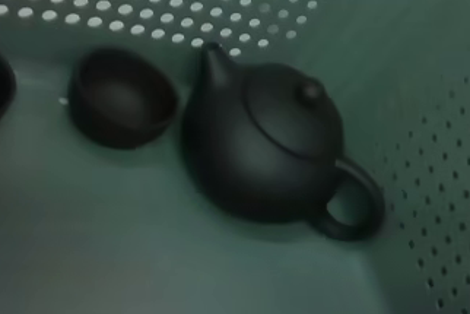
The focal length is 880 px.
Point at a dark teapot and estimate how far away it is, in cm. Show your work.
Position in the image: (262, 124)
Endpoints: (184, 118), (361, 168)
Apparent size = sqrt((361 - 184)**2 + (168 - 118)**2) = 184 px
Real size ~ 8.8 cm
Distance from the camera = focal length * real size / apparent size = 880 * 8.8 / 184 = 42.1 cm
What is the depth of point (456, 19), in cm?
41.5
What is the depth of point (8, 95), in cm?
36.0
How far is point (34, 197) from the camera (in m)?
0.354
